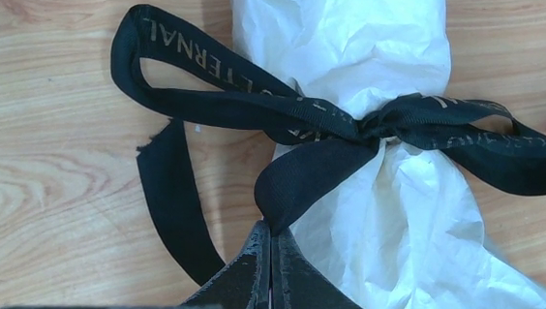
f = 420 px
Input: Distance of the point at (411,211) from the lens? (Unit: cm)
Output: That's 18.2 centimetres.
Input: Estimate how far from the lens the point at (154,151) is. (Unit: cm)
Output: Estimated at 20.1 centimetres.
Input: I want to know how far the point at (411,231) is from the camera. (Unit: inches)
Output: Close to 7.1 inches.
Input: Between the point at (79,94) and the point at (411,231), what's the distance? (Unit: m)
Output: Straight line: 0.162 metres.
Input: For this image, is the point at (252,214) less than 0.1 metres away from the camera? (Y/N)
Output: N.
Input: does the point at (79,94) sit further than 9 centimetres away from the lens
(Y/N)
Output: Y.
